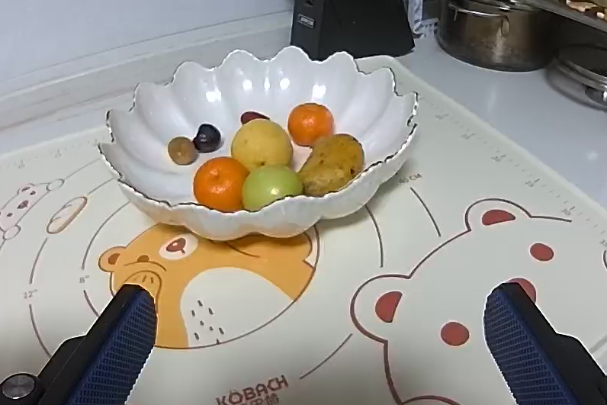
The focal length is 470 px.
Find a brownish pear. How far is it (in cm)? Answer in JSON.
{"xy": [332, 162], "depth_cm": 38.3}
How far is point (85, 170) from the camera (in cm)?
46.2
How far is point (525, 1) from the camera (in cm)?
54.2
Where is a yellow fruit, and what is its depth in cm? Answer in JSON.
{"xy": [264, 145], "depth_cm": 38.8}
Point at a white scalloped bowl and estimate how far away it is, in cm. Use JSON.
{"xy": [367, 99], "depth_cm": 47.7}
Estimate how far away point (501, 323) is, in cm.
10.0
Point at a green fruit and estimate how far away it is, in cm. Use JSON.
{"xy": [271, 184], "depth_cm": 34.7}
